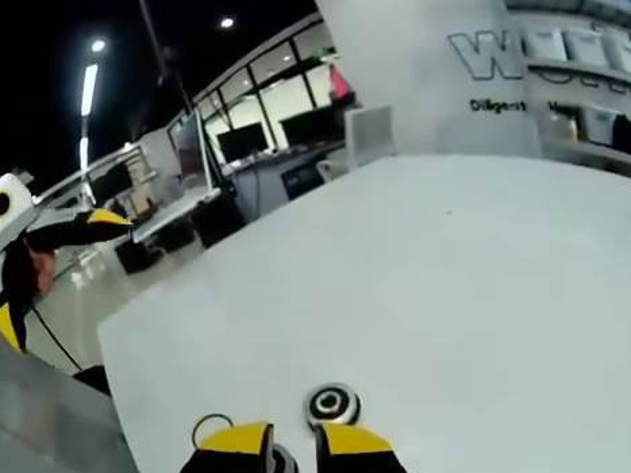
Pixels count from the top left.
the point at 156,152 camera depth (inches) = 179
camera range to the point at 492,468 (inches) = 4
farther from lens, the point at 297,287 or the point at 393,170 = point at 393,170
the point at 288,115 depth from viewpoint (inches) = 152
